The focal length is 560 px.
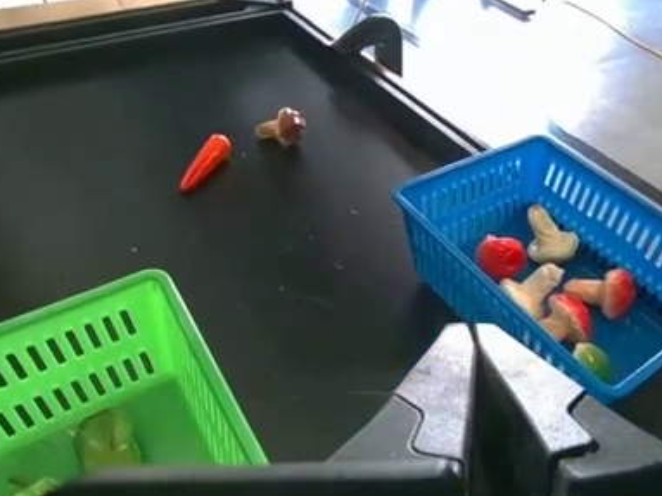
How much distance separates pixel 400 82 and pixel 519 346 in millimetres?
425

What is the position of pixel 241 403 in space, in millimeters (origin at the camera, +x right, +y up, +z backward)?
(-41, -73, -275)

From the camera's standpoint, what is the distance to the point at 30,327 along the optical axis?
243 mm

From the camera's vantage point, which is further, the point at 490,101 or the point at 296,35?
the point at 490,101

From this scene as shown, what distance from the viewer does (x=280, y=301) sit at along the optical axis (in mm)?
321

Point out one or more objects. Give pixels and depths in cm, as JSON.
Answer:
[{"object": "blue basket", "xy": [581, 277], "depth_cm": 31.0}]

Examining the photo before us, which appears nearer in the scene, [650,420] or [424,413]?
[424,413]

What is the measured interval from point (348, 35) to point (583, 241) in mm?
307

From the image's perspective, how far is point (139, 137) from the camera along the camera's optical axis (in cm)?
45.2

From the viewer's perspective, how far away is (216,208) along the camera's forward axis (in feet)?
1.263

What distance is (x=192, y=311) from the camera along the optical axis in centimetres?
32.0

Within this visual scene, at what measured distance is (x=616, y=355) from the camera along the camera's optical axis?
269mm

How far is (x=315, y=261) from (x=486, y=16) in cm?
308.0

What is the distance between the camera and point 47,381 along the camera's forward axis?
256 millimetres

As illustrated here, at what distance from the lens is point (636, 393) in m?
0.259

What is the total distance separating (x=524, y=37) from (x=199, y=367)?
2.977m

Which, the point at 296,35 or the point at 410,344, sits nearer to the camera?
the point at 410,344

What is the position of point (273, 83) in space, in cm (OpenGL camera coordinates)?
(-4.8, 14.6, -51.5)
